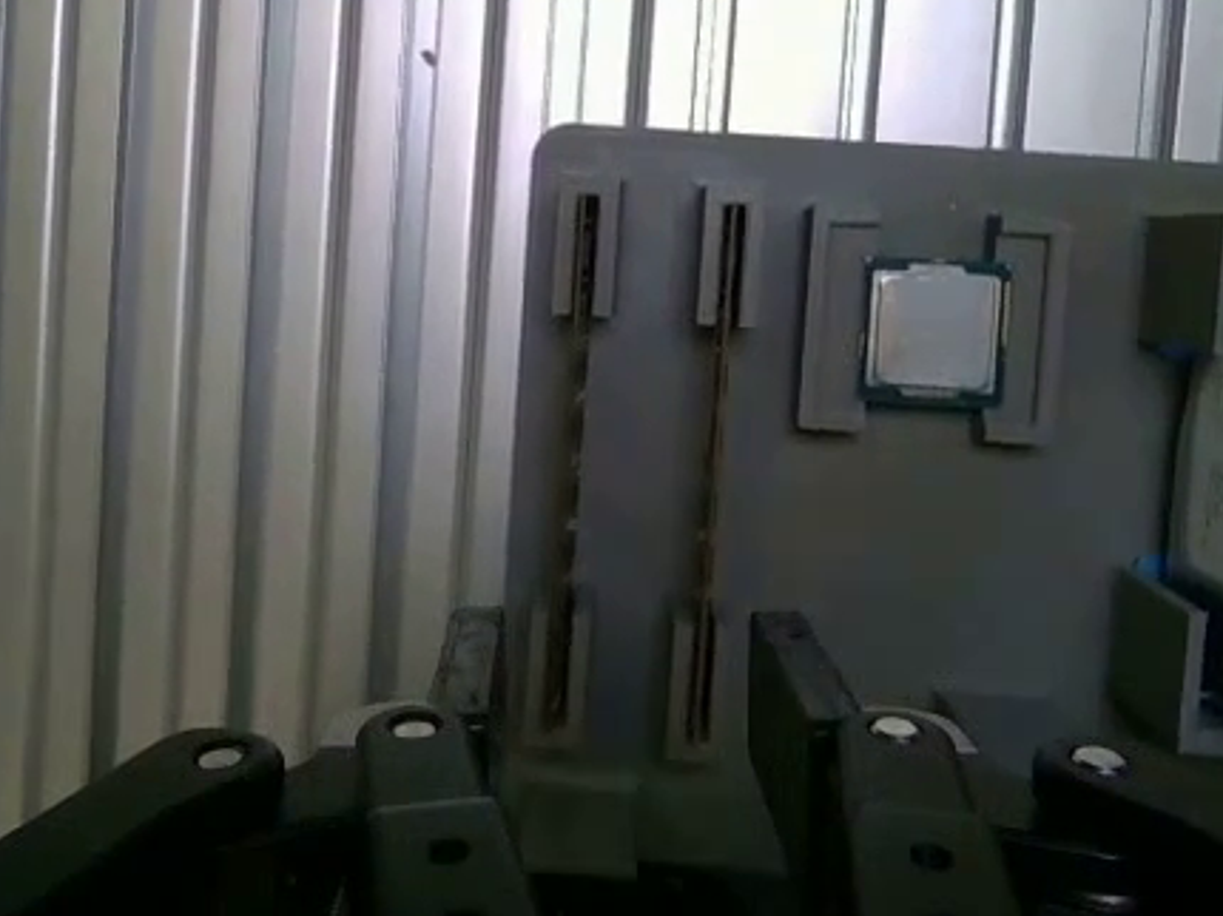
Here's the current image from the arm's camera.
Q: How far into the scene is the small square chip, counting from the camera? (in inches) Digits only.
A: 11.1
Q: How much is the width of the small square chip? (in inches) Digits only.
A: 1.3
